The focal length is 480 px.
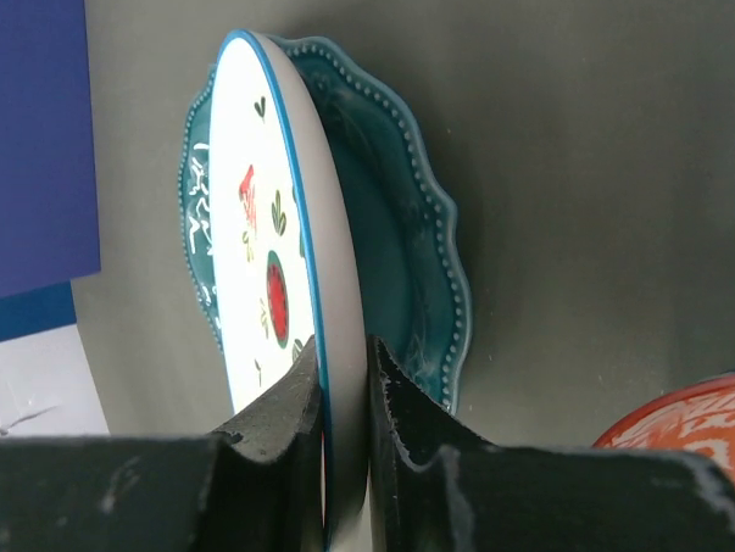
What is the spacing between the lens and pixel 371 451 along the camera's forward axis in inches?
4.30

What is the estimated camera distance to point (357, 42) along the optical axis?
0.190 m

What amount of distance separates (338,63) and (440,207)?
62mm

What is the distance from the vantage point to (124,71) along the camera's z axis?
0.338 m

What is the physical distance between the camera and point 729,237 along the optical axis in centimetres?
12.4

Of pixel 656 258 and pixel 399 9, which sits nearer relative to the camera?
pixel 656 258

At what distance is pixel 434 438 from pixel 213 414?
361 millimetres

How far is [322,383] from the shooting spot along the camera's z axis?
102 millimetres

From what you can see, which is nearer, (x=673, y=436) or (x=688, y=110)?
(x=673, y=436)

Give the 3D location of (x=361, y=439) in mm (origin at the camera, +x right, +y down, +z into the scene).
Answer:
(-1, 36, 105)

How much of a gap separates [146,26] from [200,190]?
12.7 centimetres

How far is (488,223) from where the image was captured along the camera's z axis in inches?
6.78

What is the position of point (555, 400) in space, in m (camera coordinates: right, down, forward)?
(0.068, 0.045, 0.172)

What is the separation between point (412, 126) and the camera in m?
0.154

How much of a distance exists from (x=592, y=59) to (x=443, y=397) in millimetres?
113

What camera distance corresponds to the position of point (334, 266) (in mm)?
102

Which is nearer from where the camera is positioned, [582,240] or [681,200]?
[681,200]
